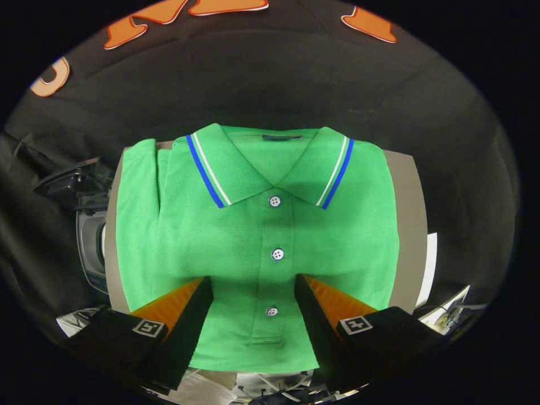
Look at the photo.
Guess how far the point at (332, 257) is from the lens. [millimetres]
Approximately 166 mm.
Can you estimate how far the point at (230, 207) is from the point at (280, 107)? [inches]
Estimated: 21.9 in.
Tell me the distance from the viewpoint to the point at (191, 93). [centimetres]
I'd say 45.6 cm.
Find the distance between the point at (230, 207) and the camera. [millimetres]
173 mm or so.
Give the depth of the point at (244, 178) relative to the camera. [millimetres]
Somewhere near 181 mm.
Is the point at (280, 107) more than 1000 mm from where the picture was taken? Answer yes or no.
No
